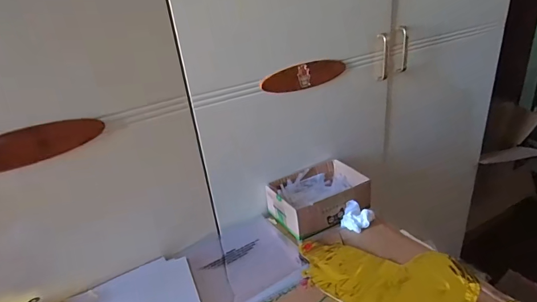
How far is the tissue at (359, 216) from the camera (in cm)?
71.2
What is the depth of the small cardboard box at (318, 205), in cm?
75.4
